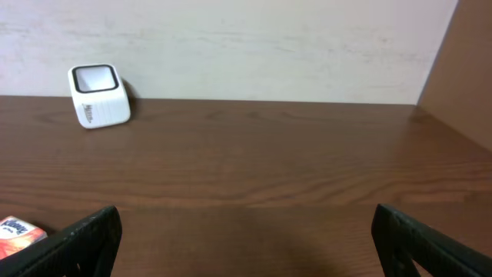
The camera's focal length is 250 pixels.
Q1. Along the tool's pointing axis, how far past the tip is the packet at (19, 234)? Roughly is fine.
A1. 0.10 m along the approach axis.

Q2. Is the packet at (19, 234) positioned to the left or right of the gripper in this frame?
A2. Left for the packet at (19, 234).

